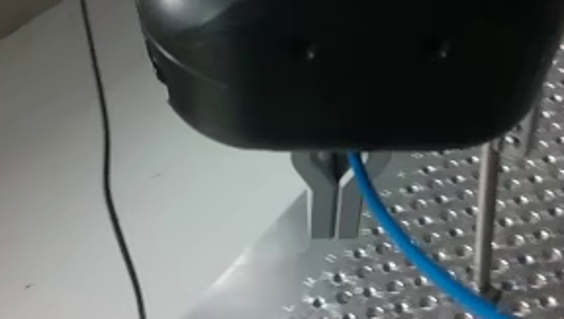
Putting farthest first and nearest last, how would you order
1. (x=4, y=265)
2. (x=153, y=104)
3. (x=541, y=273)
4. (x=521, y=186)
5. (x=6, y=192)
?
(x=153, y=104)
(x=6, y=192)
(x=4, y=265)
(x=521, y=186)
(x=541, y=273)

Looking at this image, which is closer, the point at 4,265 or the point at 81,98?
the point at 4,265

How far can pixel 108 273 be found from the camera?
1.331m

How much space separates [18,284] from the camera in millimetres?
1363

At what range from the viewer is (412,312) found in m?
0.309

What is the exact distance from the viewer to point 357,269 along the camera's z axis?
1.104 ft

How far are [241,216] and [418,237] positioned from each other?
41.45 inches

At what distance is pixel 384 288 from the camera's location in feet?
1.058

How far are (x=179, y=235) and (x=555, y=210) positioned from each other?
1.115 meters

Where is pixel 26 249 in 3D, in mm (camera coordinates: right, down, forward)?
(-621, 219, 1448)

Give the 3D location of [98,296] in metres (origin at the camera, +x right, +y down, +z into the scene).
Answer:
(-0.398, 0.298, 1.286)

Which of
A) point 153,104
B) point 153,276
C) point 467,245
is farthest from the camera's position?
point 153,104

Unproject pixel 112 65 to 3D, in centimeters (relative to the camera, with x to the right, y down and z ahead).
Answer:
(-56.6, -31.3, 202.2)

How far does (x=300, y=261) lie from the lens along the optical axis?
0.350 m

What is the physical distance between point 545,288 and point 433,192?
89mm

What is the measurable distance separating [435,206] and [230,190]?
111.2cm

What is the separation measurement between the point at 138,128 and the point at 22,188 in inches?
13.80

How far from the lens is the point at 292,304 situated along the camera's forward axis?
32.8 centimetres

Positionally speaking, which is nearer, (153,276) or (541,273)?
(541,273)

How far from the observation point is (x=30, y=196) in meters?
1.600

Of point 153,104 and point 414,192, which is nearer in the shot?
point 414,192

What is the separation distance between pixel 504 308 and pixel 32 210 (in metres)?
1.471

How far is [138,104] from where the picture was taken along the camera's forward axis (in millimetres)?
1811
